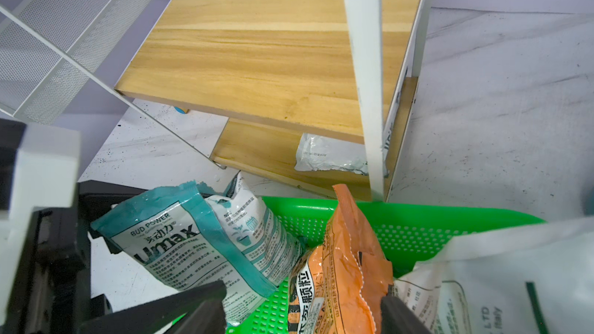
the white fertilizer bag at pixel column 328, row 154 side relative to gripper (left/right)	Right
the teal bag at pixel column 197, row 245 side relative to gripper (left/right)	Left
the upright orange bag at pixel column 339, row 298 fingertip range	9.6 cm
depth at the white fertilizer bag at pixel column 328, row 154	32.4 cm
fingertip advance needed to reach the teal bag at pixel column 197, row 245	10.5 cm
